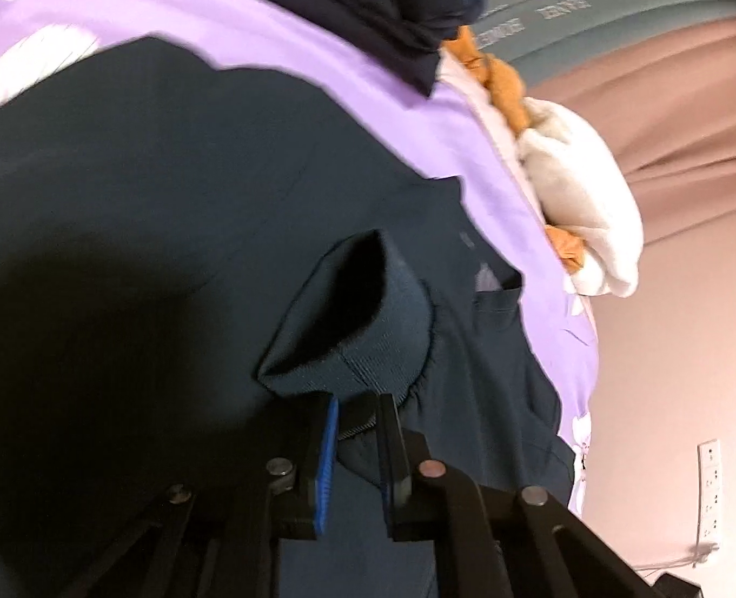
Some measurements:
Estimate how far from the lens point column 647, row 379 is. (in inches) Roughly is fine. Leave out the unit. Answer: 33
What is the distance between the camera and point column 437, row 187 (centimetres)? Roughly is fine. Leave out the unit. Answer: 29
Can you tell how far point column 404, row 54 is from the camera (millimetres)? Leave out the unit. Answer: 268
